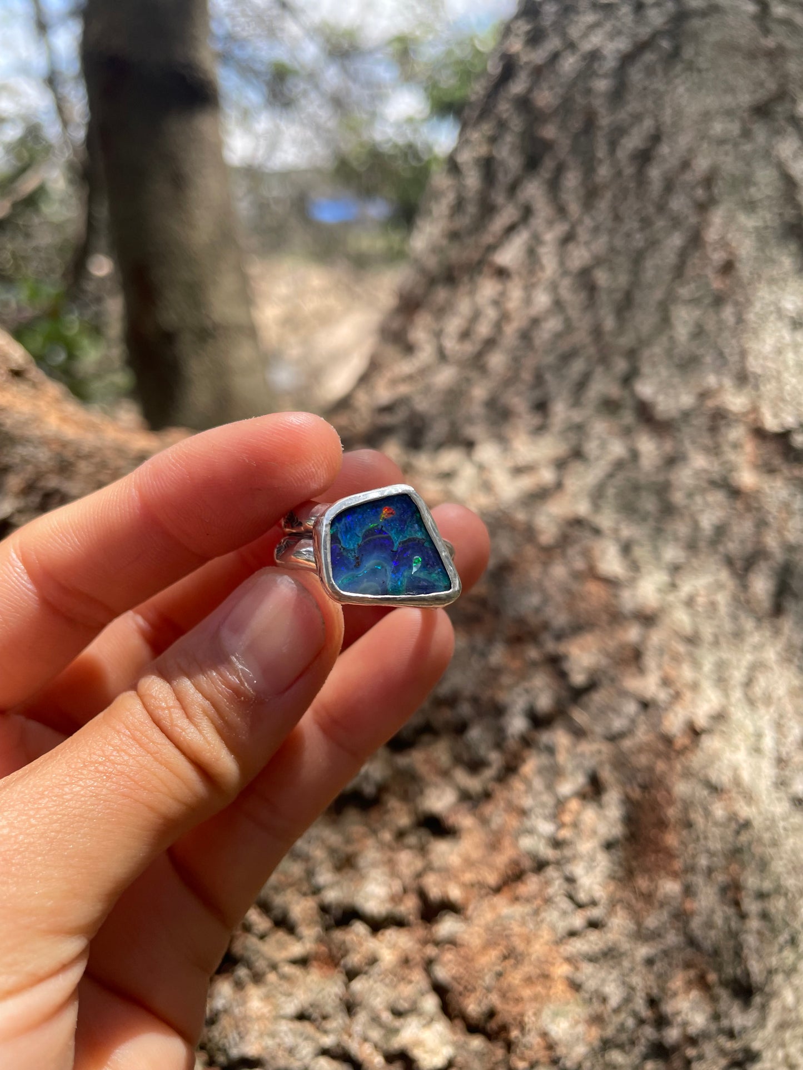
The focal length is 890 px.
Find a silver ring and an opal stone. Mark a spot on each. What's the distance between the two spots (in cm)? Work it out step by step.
Silver ring: at (373, 549), depth ≈ 11.0 cm
Opal stone: at (385, 550), depth ≈ 11.1 cm
Gap in the image plane ≈ 0.2 cm
Depth gap = 11.1 − 11.0 = 0.1 cm
Total distance = √(gap in the image plane² + depth gap²) = √(0.2² + 0.1²) = 0.2 cm
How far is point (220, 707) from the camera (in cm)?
9.6
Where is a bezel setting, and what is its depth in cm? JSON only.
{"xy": [381, 599], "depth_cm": 10.7}
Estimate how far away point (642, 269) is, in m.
0.158
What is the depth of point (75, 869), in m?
0.087
